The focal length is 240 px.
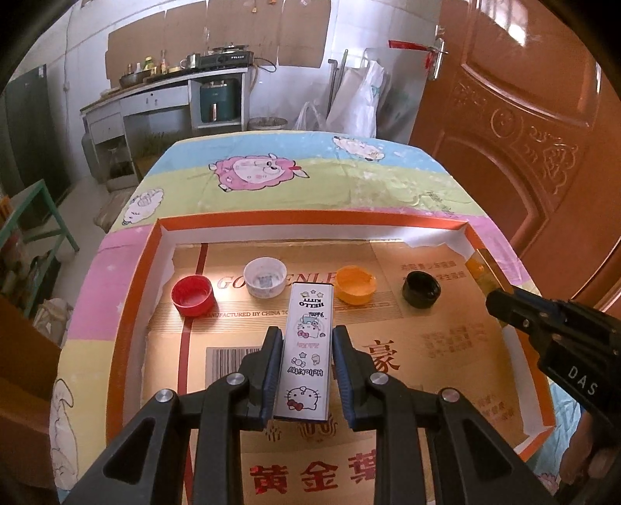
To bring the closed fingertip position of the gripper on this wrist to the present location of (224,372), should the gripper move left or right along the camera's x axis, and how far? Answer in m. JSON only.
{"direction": "left", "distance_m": 0.050}

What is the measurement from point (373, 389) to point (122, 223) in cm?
28.3

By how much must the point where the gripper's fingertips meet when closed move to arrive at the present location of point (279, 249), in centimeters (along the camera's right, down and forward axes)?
(-2.4, -5.3, 6.6)

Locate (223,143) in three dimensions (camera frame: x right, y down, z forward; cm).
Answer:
(-14.9, -22.3, 35.3)

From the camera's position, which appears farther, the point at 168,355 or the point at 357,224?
the point at 357,224

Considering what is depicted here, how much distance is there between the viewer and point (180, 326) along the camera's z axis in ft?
0.46

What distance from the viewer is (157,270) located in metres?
0.16

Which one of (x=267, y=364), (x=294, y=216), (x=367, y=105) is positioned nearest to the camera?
(x=267, y=364)

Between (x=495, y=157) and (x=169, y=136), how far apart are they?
1862 mm

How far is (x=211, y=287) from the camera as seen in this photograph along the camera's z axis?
0.497 ft

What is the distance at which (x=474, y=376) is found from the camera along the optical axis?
135 mm

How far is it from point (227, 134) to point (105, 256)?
0.33 m

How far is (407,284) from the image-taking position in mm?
167

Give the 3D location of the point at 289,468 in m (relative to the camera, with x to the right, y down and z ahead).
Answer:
(-0.011, 0.108, 0.098)

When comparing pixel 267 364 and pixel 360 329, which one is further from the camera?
pixel 360 329

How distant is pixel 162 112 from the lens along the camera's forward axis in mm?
1180

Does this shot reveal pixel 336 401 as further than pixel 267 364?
Yes

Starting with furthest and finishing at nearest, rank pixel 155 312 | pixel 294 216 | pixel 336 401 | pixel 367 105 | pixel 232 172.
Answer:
pixel 367 105 > pixel 232 172 > pixel 294 216 > pixel 155 312 > pixel 336 401

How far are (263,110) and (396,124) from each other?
3.261 feet

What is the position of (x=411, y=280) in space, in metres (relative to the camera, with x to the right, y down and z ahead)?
(0.080, 0.007, 0.174)

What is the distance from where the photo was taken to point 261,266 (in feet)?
0.56

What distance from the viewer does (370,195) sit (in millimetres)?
273

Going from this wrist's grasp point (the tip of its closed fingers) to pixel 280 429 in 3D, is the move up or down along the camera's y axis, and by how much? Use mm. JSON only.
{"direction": "down", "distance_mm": 53}

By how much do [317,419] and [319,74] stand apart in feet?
6.55

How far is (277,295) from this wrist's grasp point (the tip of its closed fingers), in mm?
46

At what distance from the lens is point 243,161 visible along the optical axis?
0.31 metres

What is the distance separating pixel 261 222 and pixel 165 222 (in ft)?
0.27
